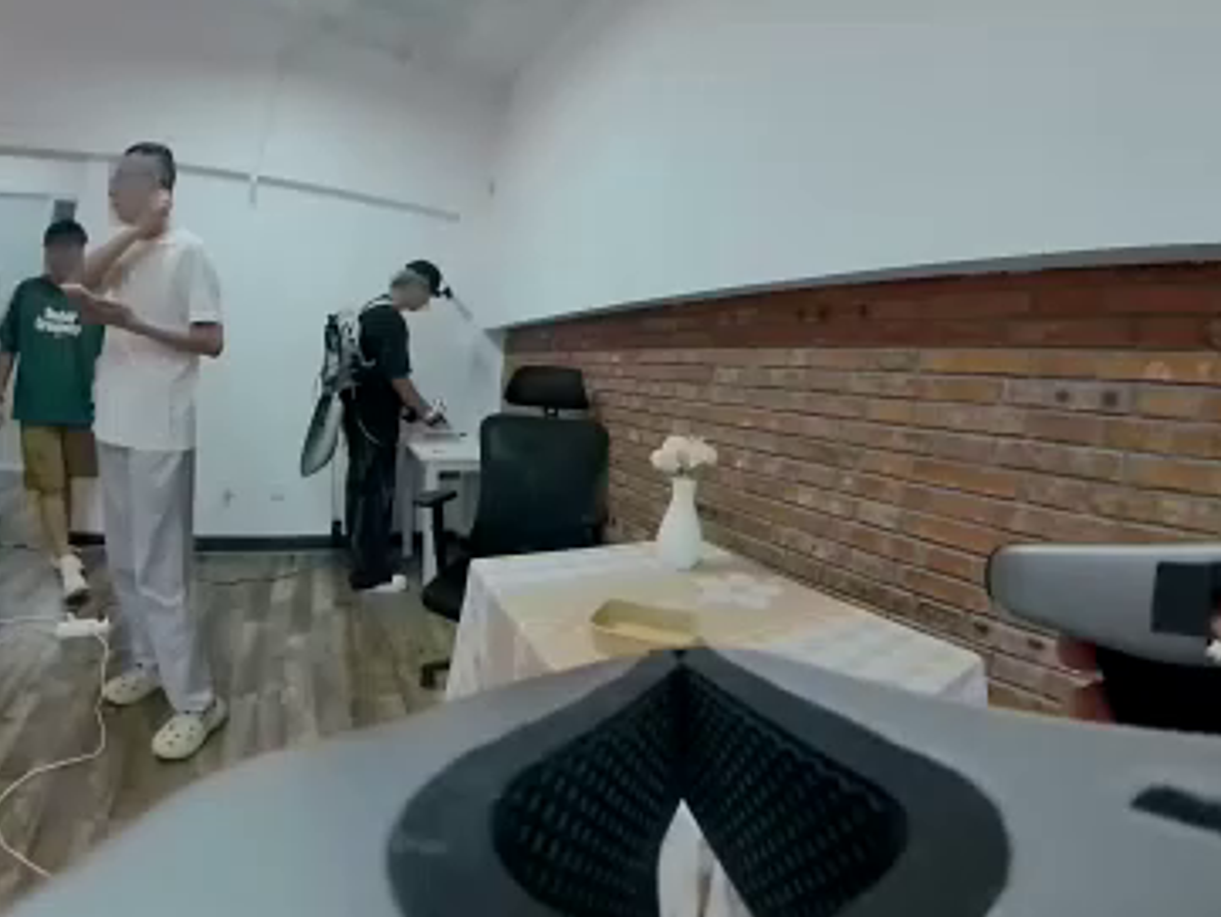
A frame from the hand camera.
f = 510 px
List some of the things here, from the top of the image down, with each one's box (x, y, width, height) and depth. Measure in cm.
1. black office chair: [416, 365, 193, 322], 192.7 cm
2. white desk: [399, 433, 81, 149], 222.0 cm
3. white vase: [656, 477, 48, 95], 110.9 cm
4. yellow tray: [589, 599, 111, 57], 79.8 cm

